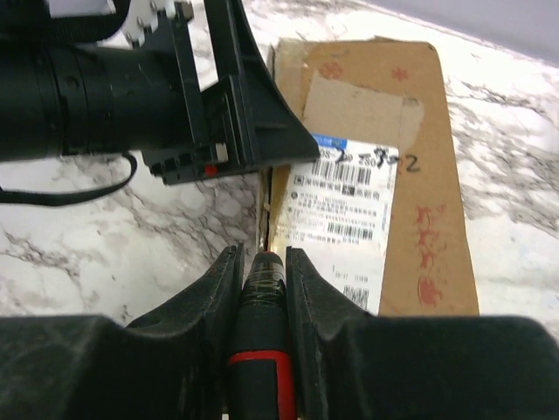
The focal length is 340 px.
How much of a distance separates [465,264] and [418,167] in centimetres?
7.4

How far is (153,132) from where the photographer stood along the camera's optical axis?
7.38 inches

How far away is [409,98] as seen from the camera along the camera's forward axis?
0.880 feet

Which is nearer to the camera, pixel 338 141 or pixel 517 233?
pixel 338 141

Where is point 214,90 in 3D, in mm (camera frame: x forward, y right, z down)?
(189, -38, -67)

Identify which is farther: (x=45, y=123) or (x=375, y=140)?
(x=375, y=140)

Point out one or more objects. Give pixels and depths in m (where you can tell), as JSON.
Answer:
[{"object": "white label", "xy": [341, 197], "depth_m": 0.241}, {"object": "red band", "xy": [285, 385]}]

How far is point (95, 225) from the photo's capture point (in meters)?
0.37

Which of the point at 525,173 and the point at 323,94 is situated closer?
the point at 323,94

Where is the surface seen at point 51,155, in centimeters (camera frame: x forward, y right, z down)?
(16.5, -11.2, -2.8)

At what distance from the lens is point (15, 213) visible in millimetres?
378

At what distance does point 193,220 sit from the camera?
0.37m

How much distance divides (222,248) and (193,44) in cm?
28.7

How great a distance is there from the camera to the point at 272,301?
0.11 metres

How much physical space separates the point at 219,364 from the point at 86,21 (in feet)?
0.57

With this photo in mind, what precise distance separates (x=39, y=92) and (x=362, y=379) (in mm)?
173

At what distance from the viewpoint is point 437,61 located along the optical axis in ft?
0.92

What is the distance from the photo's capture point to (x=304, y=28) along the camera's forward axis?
1.526ft
